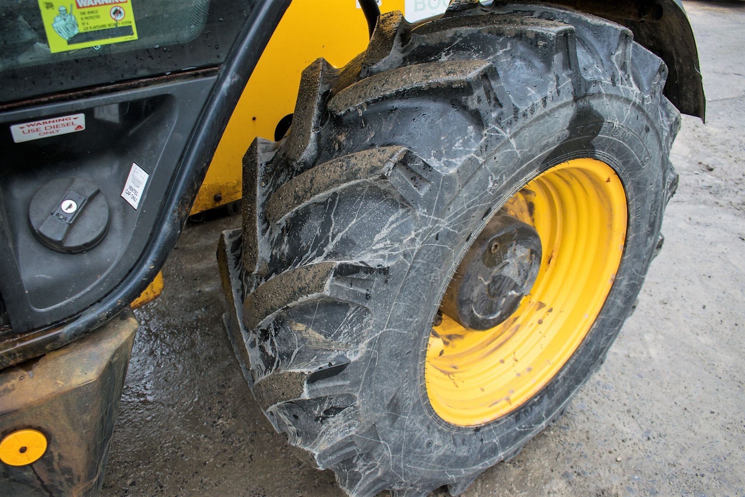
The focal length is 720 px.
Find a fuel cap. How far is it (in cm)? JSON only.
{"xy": [69, 214], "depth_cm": 95.1}
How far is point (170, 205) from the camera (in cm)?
101.7
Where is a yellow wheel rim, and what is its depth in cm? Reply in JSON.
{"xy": [550, 304], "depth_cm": 163.8}
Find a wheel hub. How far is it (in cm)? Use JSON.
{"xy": [494, 274], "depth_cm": 144.6}
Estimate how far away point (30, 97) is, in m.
0.900
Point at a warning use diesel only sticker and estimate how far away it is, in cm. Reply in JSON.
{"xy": [47, 127], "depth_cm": 92.2}
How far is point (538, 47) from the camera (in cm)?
113.5
